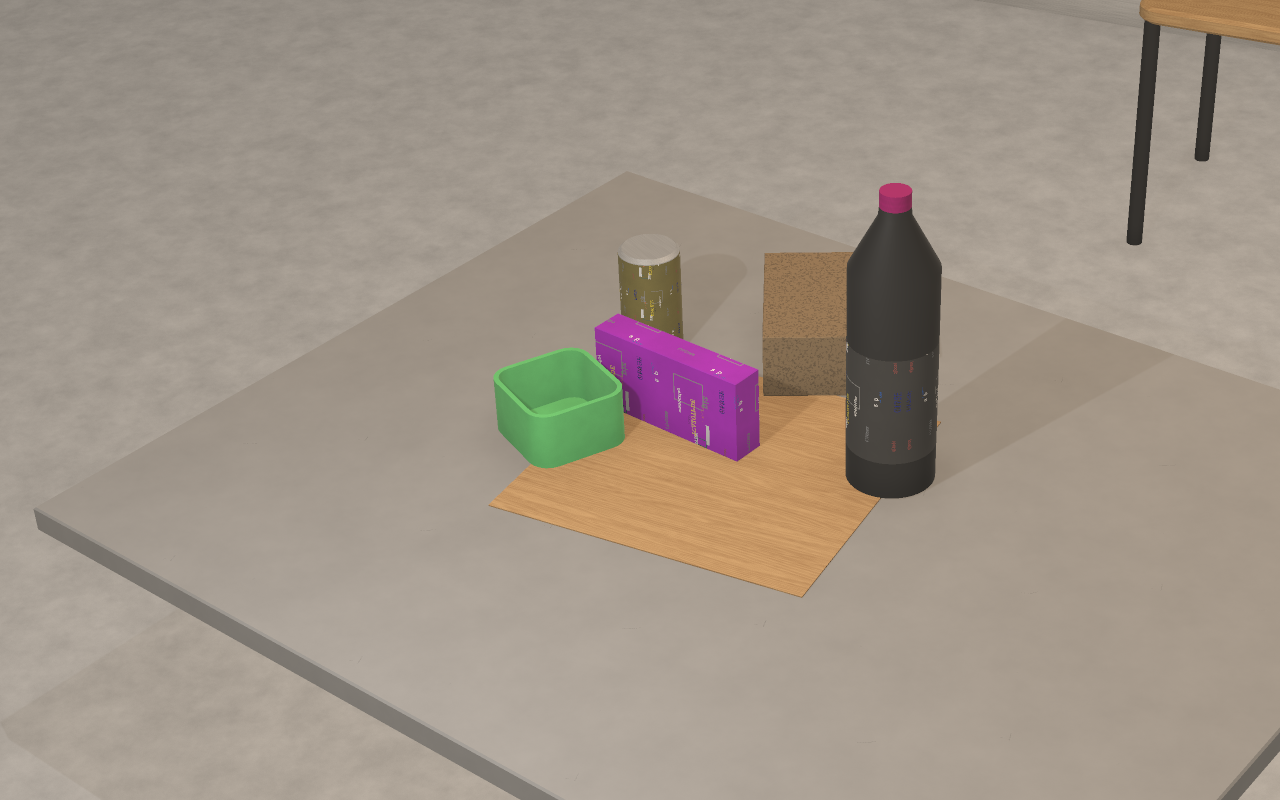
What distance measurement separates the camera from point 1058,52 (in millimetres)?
4801

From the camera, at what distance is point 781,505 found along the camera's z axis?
216.2 centimetres

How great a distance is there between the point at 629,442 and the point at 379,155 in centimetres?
236.7

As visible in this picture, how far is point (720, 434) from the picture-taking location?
222.7cm

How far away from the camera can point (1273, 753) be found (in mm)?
1863

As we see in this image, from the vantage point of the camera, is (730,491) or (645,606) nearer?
(645,606)

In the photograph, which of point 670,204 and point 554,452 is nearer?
point 554,452

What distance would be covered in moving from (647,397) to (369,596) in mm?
380

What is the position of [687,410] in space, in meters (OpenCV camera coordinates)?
(0.048, 0.011, 2.245)

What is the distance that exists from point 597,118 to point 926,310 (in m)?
2.63

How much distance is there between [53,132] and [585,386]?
2.68 metres

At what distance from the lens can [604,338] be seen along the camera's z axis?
228.4 centimetres

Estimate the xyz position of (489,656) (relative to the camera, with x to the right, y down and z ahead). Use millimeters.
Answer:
(-134, 228, 1986)

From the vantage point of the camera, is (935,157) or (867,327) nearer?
(867,327)

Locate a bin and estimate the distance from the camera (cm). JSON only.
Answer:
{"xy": [554, 394], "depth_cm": 232.9}

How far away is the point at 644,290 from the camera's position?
7.725 ft

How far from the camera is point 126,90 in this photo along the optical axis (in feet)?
15.89

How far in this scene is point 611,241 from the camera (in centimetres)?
263.9

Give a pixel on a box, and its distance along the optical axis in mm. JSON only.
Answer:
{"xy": [804, 324], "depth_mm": 2312}
